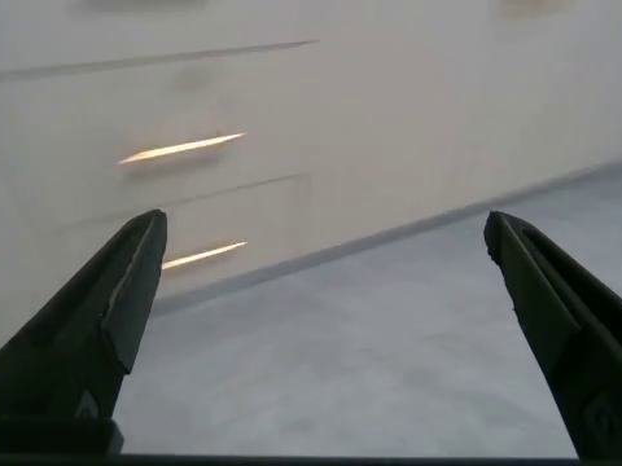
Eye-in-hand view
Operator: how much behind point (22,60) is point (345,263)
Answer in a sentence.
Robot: Point (345,263) is 59.1 centimeters farther back.
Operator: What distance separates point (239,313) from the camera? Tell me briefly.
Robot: Depth: 90.1 centimeters.
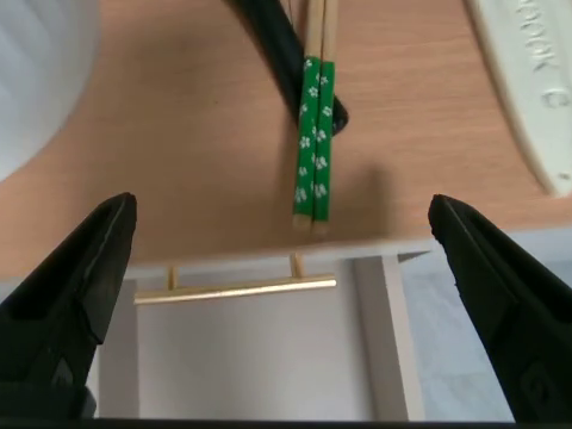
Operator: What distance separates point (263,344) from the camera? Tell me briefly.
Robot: Depth: 58.3 centimeters.
